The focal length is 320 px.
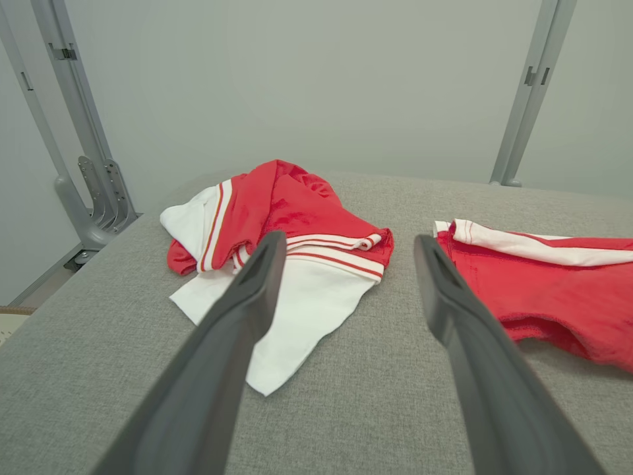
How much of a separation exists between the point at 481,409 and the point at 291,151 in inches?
28.64

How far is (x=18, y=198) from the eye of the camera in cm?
60.9

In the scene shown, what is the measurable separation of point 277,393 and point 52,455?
0.129 metres

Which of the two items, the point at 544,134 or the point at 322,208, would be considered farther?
the point at 544,134

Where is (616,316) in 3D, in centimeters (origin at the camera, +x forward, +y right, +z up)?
(20.2, 20.5, -5.4)

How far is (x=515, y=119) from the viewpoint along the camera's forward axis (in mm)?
643

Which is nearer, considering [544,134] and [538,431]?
[538,431]

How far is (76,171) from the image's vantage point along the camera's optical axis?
0.766 m

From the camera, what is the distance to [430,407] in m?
0.195

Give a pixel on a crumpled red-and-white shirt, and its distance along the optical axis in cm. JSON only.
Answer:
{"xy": [288, 218], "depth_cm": 30.3}

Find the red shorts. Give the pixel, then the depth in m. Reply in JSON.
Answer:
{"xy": [611, 304], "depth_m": 0.210}

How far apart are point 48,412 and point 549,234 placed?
0.444 metres

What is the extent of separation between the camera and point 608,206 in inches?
15.41

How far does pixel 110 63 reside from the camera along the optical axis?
0.676m

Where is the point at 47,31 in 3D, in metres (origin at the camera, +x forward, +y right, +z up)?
(0.631, -0.533, 0.409)

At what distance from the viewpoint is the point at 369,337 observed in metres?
0.232

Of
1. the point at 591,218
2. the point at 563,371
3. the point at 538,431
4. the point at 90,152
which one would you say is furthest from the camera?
the point at 90,152

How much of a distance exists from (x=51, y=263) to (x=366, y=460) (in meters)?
0.778

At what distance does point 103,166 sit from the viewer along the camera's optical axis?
2.638ft

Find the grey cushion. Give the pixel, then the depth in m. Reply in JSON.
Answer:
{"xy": [380, 396], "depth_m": 0.202}
